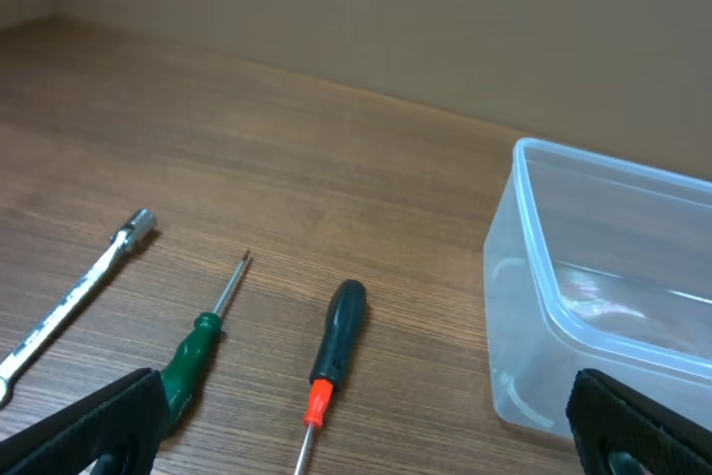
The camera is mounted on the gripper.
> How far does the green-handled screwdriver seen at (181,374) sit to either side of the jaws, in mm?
97 millimetres left.
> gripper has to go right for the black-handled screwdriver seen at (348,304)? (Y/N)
N.
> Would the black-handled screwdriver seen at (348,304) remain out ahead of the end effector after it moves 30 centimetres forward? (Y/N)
N.
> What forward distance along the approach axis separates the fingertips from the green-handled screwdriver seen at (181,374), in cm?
About 9.5 centimetres.
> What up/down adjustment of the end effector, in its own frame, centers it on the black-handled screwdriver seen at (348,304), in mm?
83 millimetres down.
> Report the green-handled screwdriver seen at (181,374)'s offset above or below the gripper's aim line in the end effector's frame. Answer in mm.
86 millimetres down.
